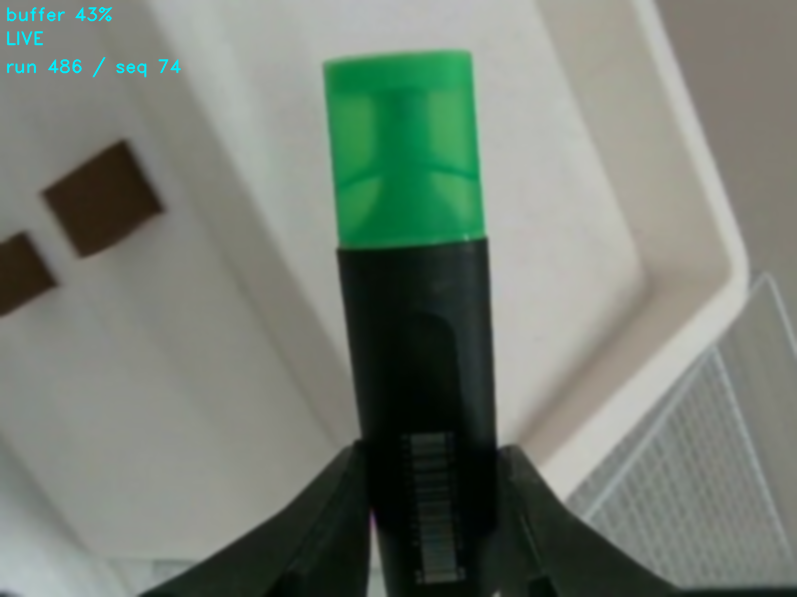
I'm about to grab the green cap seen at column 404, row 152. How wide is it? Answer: Maybe 2.5 centimeters.
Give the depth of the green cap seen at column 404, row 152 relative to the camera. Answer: Looks like 11.9 centimeters.
